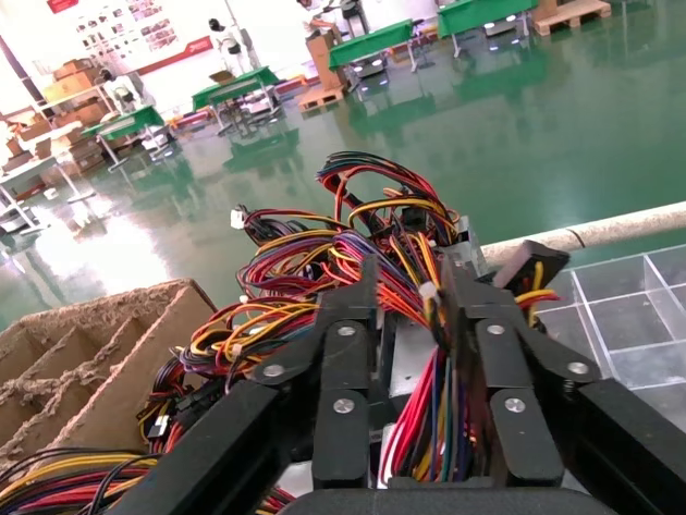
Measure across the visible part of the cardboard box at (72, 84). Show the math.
Real size ~ 75.4 cm
Opposite edges: (44, 96), (97, 74)
Apparent size = sqrt((97 - 44)**2 + (96 - 74)**2) = 57 px
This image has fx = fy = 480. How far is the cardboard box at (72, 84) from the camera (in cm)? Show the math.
Depth = focal length * real size / apparent size = 480 * 75.4 / 57 = 634.9 cm
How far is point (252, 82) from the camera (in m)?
6.646
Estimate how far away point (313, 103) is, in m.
6.205
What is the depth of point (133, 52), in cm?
660.2
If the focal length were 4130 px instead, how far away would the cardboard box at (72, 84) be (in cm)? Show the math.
Depth = focal length * real size / apparent size = 4130 * 75.4 / 57 = 5463.2 cm
